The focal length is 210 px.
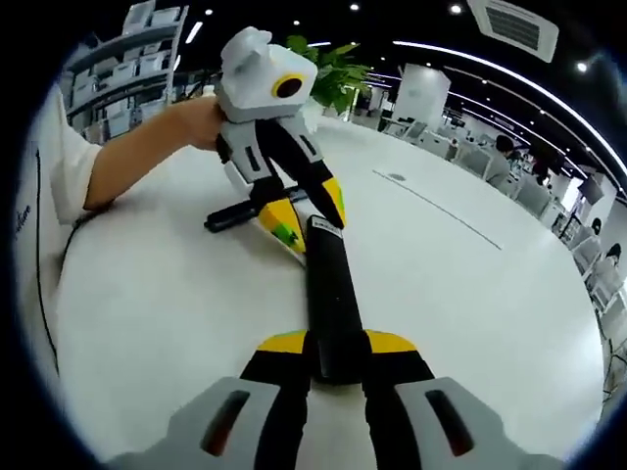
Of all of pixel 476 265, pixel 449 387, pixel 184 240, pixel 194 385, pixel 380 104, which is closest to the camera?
pixel 449 387

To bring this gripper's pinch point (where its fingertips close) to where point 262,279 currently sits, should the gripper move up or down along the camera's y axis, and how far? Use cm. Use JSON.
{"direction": "up", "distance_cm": 2.3}

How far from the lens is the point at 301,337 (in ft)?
0.313

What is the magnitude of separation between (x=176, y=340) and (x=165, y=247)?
10.5 cm

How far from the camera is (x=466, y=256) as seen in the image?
23.4 cm

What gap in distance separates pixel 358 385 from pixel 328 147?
1.708 ft

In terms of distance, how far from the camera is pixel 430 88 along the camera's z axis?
12.016 ft

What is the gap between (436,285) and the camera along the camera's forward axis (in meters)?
0.183

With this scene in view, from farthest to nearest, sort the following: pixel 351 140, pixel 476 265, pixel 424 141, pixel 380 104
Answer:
1. pixel 380 104
2. pixel 424 141
3. pixel 351 140
4. pixel 476 265

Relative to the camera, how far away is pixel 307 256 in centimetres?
17.6

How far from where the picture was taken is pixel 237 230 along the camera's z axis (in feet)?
0.646

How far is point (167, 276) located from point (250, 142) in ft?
0.451

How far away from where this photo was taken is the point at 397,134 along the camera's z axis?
117.33 inches

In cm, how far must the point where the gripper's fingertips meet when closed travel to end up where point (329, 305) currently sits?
1.8

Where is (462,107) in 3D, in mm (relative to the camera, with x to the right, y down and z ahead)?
(3749, -3770, 4031)

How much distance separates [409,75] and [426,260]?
228.48 inches

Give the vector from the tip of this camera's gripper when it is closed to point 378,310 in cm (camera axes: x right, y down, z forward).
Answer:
(2.7, 0.1, 2.5)

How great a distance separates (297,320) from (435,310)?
0.119 metres

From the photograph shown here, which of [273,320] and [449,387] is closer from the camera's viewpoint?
[449,387]

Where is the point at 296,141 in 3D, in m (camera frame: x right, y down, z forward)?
(-0.034, -0.096, 0.184)

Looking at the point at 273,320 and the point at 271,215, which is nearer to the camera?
the point at 273,320

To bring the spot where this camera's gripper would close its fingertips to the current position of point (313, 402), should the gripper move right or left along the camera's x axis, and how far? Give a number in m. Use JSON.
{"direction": "left", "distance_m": 0.021}

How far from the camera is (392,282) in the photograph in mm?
179

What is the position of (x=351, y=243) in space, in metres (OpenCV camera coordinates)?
(0.021, 0.004, 0.212)

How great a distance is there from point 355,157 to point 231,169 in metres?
0.382

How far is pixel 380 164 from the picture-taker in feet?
1.500
